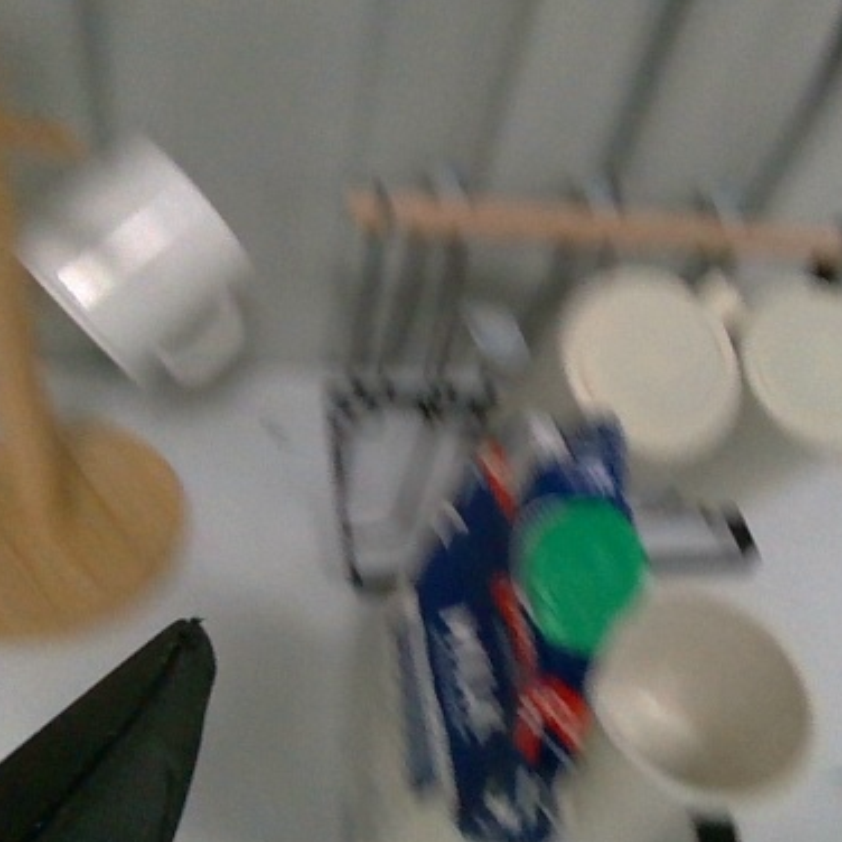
Which side should I shove the cup at (128, 247) from, right or left, so it slides out of the frame across the closer side edge? Answer in JSON. -> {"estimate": "right"}
As the camera sees it, on which side, right or left, is the green cap at (583, 556) free to be touched without a sideways swipe also catching the cup at (128, 247)? Answer in JSON. -> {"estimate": "right"}
